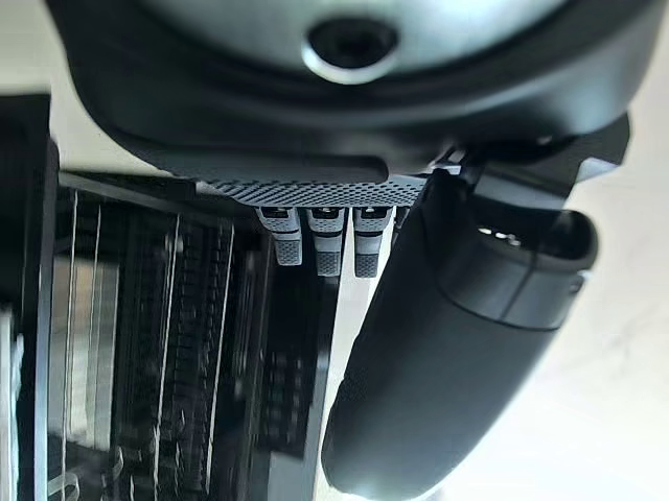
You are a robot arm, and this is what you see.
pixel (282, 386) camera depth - 432 mm
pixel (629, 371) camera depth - 476 mm
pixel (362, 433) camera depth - 81 mm
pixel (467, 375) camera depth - 64 mm
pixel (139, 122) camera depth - 49 mm
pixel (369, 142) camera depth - 52 mm
